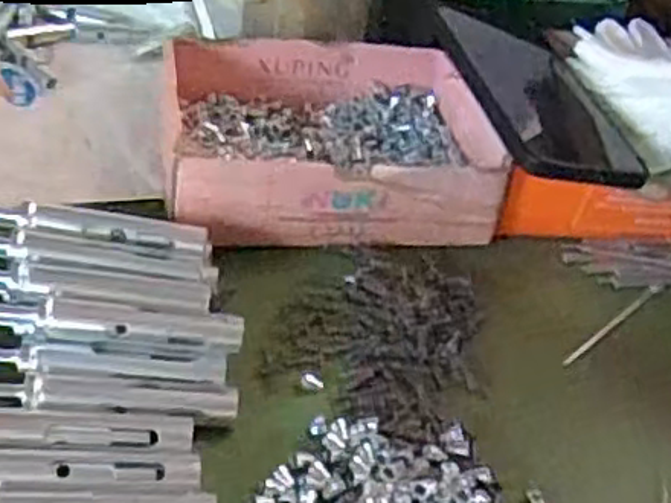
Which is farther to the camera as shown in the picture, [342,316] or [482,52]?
[482,52]

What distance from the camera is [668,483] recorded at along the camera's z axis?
408 mm

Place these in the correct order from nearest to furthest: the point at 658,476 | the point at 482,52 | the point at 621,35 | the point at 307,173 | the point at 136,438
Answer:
the point at 136,438 → the point at 658,476 → the point at 307,173 → the point at 482,52 → the point at 621,35

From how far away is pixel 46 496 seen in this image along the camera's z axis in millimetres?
345

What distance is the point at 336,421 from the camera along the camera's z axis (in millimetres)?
404

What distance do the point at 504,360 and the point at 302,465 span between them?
119mm

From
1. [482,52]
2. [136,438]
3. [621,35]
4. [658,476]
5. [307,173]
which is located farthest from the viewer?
[621,35]

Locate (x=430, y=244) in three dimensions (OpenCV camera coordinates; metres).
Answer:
(0.050, -0.004, 0.492)

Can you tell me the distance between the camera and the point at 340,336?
1.433 ft

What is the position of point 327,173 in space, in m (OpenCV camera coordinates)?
(-0.004, -0.039, 0.457)

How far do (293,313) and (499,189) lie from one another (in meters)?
0.127

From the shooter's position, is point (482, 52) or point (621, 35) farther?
point (621, 35)

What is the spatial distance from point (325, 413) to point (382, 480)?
0.041m

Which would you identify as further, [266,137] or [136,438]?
[266,137]

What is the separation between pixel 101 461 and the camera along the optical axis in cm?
36.0

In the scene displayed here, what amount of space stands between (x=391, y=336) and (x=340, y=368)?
0.101ft

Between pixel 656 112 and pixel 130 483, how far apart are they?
346 millimetres

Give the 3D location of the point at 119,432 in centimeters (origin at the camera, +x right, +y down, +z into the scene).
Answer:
(-8.7, 7.3, 37.3)

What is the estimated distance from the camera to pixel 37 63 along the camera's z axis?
1.912ft

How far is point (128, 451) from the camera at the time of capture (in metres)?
0.366

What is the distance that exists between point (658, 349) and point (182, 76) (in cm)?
29.9

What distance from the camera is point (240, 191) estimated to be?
1.479ft

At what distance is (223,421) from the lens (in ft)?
1.276
